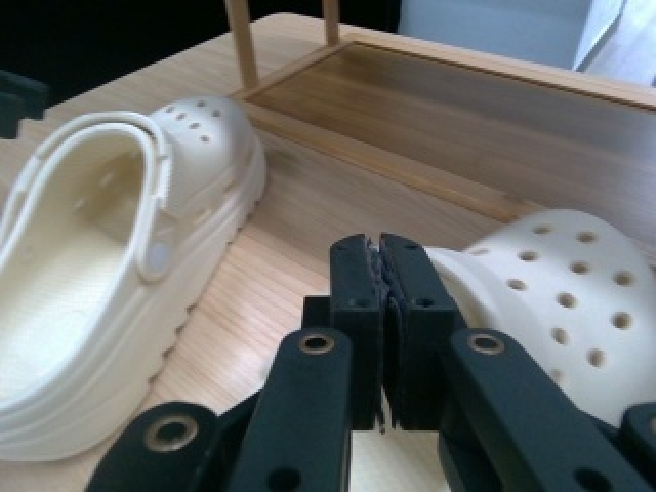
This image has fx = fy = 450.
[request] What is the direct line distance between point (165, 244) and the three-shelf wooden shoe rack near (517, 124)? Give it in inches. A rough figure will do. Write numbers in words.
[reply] Twelve inches
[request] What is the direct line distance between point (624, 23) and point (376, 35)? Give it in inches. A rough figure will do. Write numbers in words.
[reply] Eighty-six inches
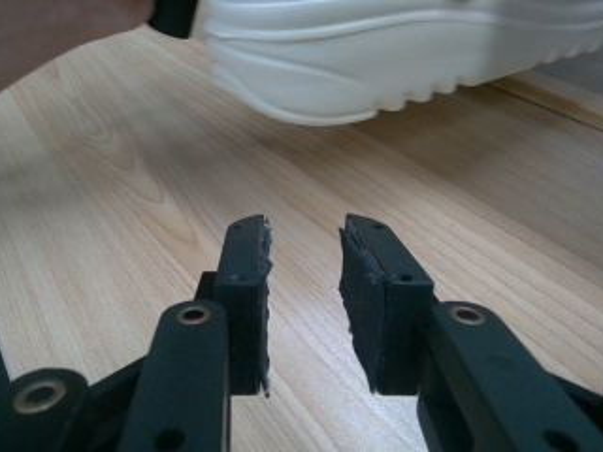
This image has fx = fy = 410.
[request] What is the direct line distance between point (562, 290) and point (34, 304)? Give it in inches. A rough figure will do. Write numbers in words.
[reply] Ten inches
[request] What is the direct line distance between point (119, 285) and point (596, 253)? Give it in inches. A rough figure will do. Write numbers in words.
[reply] Nine inches
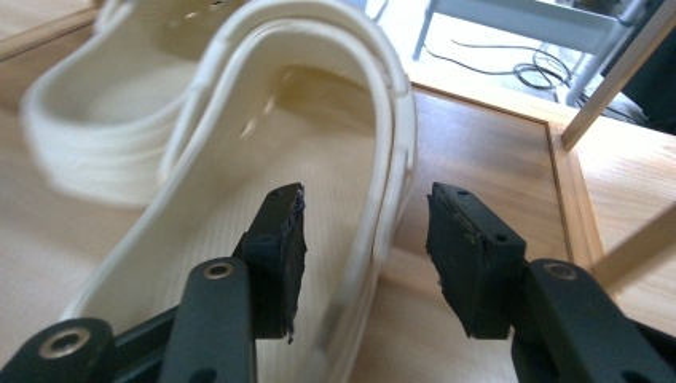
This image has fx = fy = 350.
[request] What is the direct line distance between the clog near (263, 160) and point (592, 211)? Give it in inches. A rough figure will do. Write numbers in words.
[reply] Nine inches
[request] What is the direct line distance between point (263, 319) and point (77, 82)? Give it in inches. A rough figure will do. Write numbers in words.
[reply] Seven inches
